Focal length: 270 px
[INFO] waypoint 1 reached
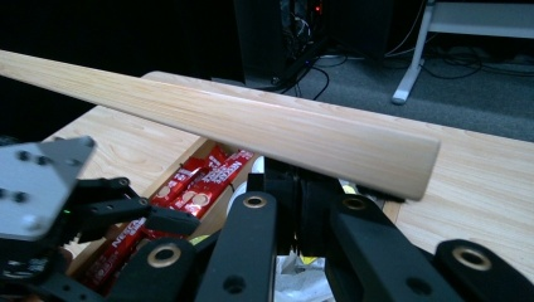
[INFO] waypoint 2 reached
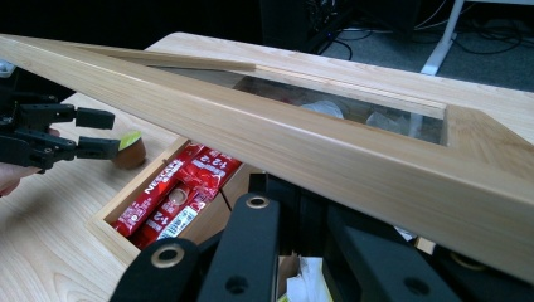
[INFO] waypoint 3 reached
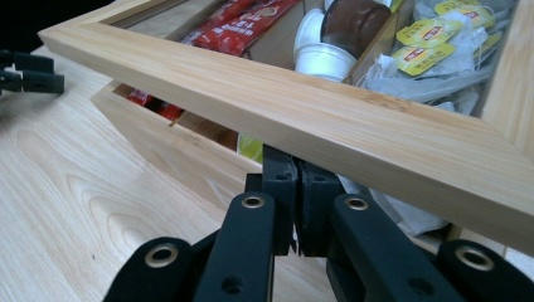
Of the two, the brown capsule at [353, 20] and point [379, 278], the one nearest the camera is point [379, 278].
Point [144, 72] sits 4 inches from the camera.
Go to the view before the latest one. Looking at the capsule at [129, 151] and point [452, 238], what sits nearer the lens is point [452, 238].
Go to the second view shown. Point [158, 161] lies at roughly 10 inches from the camera.
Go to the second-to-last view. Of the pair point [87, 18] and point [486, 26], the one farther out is point [486, 26].
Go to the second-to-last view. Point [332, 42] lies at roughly 70 inches from the camera.
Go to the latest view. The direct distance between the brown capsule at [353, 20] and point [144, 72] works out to 5 inches.
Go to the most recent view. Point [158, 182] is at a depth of 9 inches.
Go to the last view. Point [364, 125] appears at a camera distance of 3 inches.
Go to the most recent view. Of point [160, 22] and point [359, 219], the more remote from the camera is point [160, 22].
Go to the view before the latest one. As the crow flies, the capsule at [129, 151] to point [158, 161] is 4 inches.
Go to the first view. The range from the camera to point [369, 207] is 3 inches.
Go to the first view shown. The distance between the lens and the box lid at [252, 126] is 3 inches.
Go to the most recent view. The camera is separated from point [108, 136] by 11 inches.
